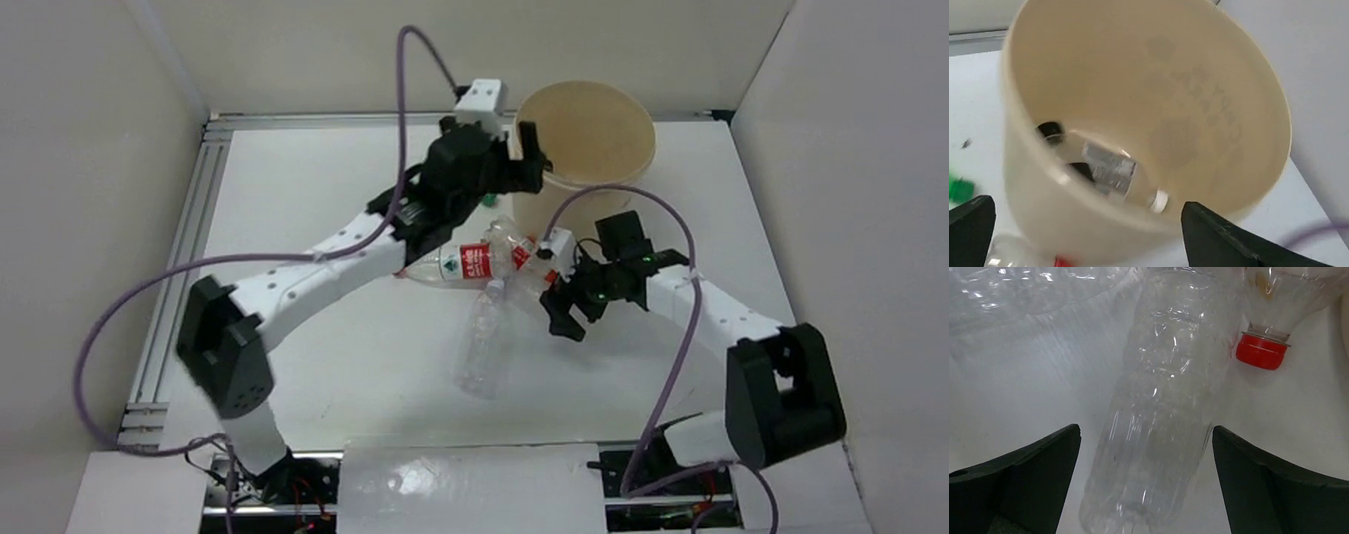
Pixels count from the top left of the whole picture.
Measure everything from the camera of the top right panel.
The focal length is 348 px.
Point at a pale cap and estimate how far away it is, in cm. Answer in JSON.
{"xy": [1159, 202], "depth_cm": 43.9}
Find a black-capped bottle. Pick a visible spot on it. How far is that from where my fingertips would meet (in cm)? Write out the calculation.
Where the fingertips would meet: pixel (1086, 208), depth ≈ 14.9 cm
Black-capped bottle: pixel (1050, 131), depth ≈ 40.7 cm
Forward = object depth - fingertip depth = 40.7 - 14.9 = 25.8 cm
Right of the fingertips ≈ -5.2 cm
Down from the fingertips ≈ -6.0 cm
Distance = √(forward² + right² + down²) = √(25.8² + (-5.2)² + (-6.0)²) = 27.0 cm
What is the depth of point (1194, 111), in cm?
39.2
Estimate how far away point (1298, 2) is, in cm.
57.2
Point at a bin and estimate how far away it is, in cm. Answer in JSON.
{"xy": [1198, 77], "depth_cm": 37.5}
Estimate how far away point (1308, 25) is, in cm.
56.6
